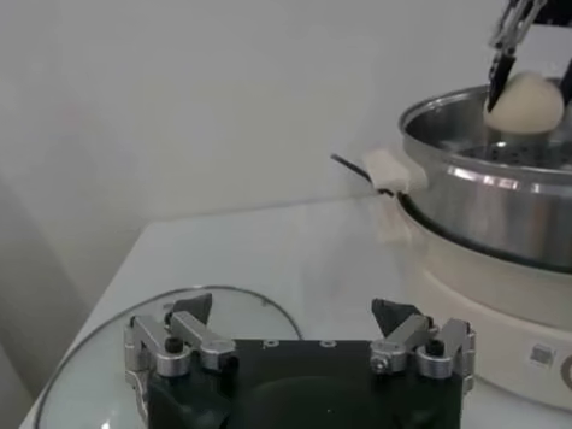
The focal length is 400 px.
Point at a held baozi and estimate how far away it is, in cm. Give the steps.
Position in the image: (525, 103)
Opposite edges: (523, 72), (523, 134)
Apparent size = 134 - 72 = 62 px
Physical size ≈ 6.0 cm
Distance = focal length · physical size / apparent size = 400 · 6.0 / 62 = 38.7 cm
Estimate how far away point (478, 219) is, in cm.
28.0
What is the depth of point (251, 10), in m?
0.61
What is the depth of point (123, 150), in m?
0.71
